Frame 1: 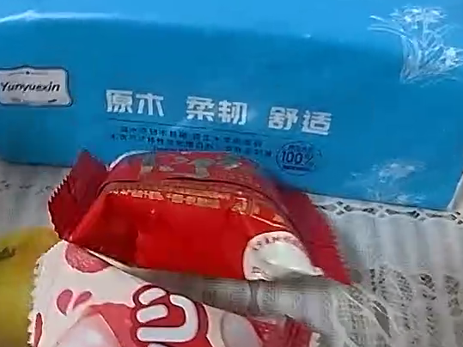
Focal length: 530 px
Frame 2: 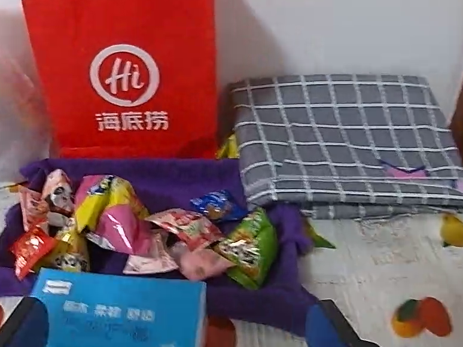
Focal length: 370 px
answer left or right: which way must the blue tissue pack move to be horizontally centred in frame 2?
right
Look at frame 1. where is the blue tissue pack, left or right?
right
